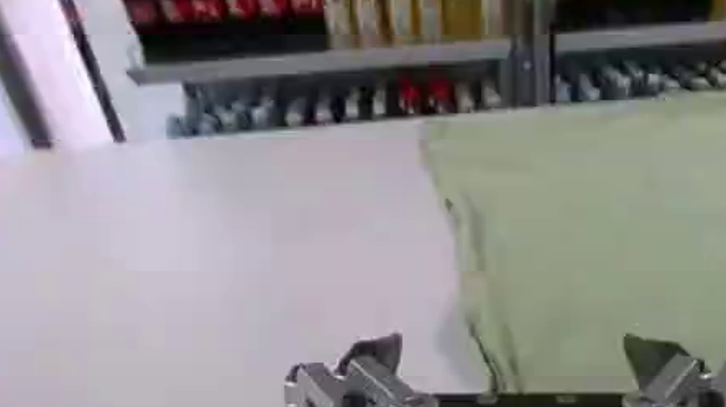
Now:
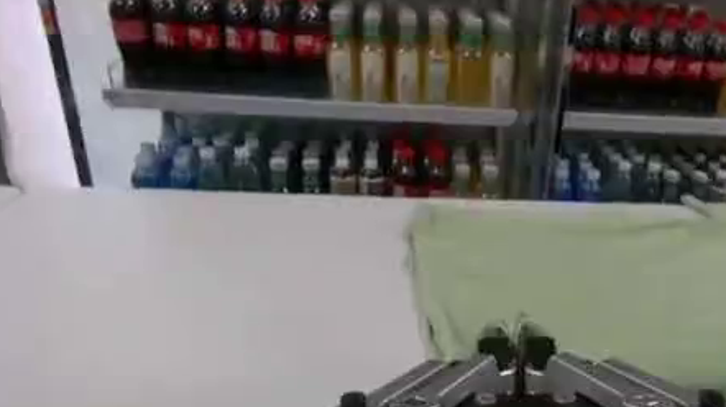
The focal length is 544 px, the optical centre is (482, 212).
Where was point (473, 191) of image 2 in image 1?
hidden
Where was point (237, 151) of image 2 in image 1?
[254, 113]
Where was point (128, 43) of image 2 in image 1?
[141, 23]
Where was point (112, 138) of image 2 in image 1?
[142, 114]
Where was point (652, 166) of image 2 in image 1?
[652, 78]
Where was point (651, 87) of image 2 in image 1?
[641, 0]
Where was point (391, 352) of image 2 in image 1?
[381, 229]
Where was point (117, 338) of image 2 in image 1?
[167, 241]
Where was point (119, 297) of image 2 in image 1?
[164, 215]
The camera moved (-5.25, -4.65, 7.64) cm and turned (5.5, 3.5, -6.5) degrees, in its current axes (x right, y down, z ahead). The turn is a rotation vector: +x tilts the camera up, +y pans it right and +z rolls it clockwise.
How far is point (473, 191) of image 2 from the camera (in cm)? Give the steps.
In image 1: hidden, so can't triangulate
Depth by eye ≈ 136.2 cm
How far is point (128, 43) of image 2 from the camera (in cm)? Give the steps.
In image 1: (141, 23)
Lens distortion: small
Corrected for the turn = (141, 23) rotated by (-5.5, -3.5, 6.5) degrees = (126, 34)
Parallax in y = 34 - 43 = -9 px, too small to triangulate
Depth by eye ≈ 111.6 cm
